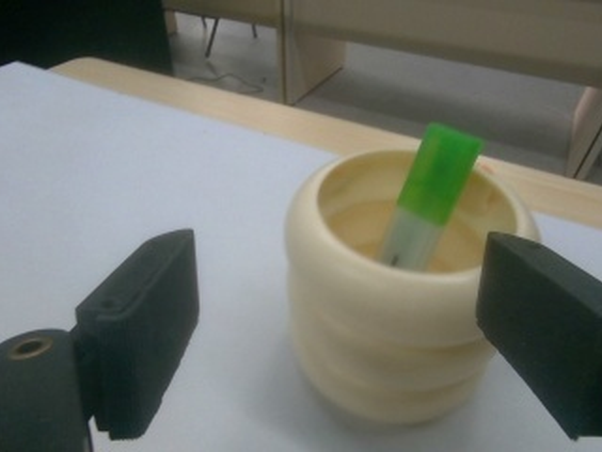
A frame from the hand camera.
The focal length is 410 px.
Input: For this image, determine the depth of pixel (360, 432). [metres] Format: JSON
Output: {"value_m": 0.196}
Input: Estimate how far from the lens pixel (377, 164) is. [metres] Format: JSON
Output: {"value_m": 0.202}
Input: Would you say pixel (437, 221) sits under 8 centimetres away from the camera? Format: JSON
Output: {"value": false}
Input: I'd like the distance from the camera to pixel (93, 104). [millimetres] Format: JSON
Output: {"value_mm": 449}
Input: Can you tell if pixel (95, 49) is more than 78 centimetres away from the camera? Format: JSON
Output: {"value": true}
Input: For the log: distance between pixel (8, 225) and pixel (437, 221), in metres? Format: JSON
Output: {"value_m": 0.306}
